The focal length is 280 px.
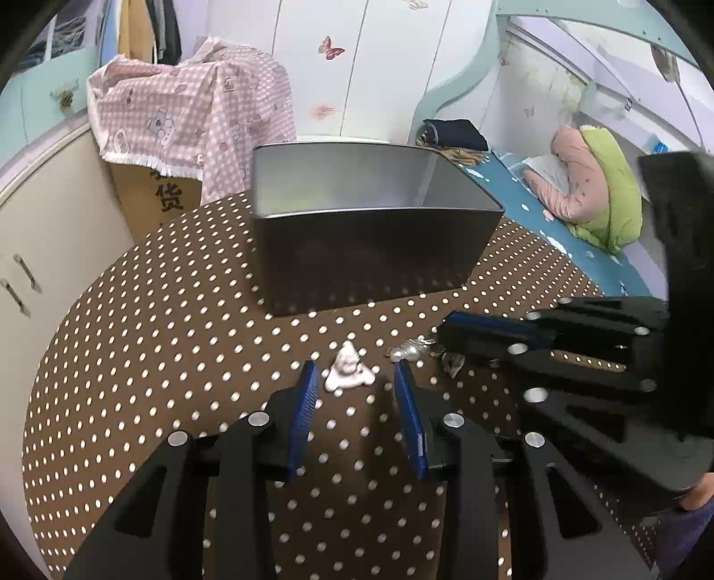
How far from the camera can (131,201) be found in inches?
25.71

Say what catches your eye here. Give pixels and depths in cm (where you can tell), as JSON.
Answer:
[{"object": "dark bin", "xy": [371, 250], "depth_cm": 13.6}, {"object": "silvery chain", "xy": [413, 350]}, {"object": "small white charm", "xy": [348, 369], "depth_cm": 13.2}, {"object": "dotted table", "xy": [147, 348], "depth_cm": 12.5}]

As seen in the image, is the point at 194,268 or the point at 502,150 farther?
the point at 502,150

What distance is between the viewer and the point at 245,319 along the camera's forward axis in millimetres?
151

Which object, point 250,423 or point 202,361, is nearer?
point 250,423

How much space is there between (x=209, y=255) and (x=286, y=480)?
0.17 meters

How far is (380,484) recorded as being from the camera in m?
0.10

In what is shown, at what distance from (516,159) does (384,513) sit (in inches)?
71.42

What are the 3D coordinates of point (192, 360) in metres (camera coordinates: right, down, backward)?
(-0.090, 0.033, -0.128)

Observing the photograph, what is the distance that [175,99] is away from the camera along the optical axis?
43.6 cm

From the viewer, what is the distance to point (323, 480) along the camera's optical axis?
0.10 meters

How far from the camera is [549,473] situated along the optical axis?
0.05 m

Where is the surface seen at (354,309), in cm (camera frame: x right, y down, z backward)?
(-0.2, 0.6, -16.7)

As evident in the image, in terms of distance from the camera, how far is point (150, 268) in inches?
6.43

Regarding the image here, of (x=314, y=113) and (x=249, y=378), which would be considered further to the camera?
(x=314, y=113)

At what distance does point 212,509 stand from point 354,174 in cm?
22.9

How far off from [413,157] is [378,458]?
20.7cm

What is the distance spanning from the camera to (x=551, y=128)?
124.4 cm
